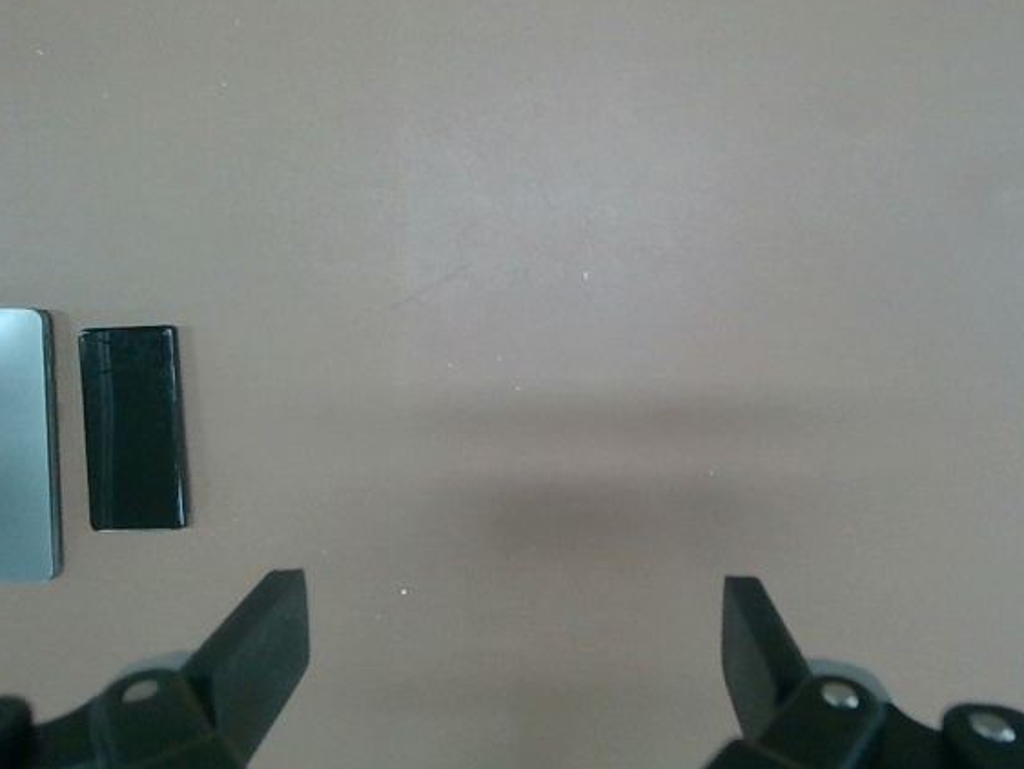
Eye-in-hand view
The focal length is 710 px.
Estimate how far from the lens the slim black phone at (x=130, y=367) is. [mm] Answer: Depth: 536 mm.
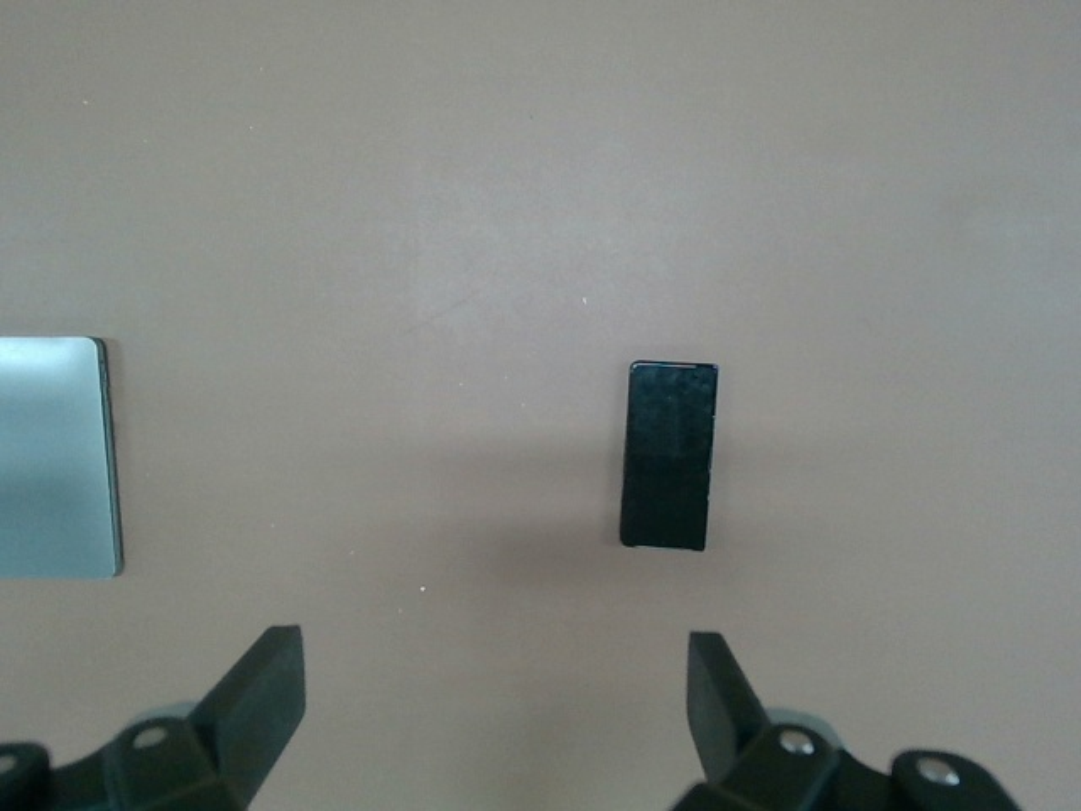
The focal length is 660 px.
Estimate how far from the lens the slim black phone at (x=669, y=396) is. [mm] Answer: Depth: 544 mm.
